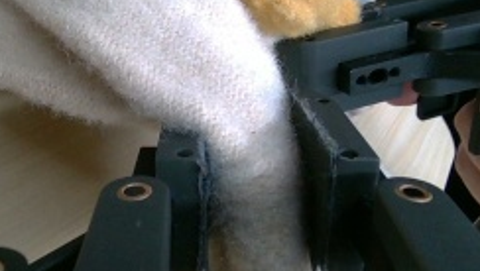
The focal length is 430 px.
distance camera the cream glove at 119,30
Its depth is about 3.1 inches.
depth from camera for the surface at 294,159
Estimated at 3.5 inches.
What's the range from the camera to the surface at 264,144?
Depth: 3.4 inches.
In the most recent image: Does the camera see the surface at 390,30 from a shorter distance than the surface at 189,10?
No
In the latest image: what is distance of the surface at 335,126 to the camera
Roughly 3.3 inches.
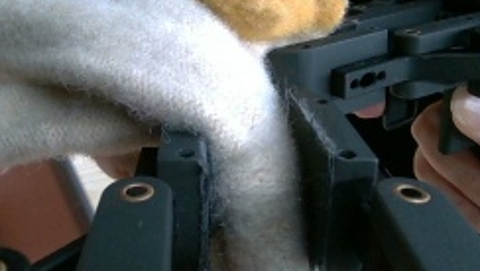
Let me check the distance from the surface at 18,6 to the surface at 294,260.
Estimated: 2.8 inches.
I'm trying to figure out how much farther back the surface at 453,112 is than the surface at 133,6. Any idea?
2.6 inches behind.
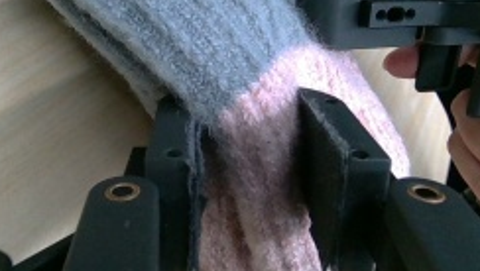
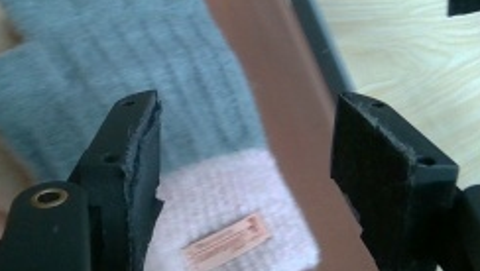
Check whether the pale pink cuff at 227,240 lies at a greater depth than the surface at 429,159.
Yes
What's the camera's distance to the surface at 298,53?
Approximately 8.4 inches.
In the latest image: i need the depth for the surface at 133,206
Around 3.0 inches.
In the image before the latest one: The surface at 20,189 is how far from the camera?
The surface at 20,189 sits about 4.1 inches away.
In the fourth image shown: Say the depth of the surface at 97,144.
3.1 inches.
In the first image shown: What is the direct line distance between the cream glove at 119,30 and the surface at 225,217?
Close to 1.7 inches.
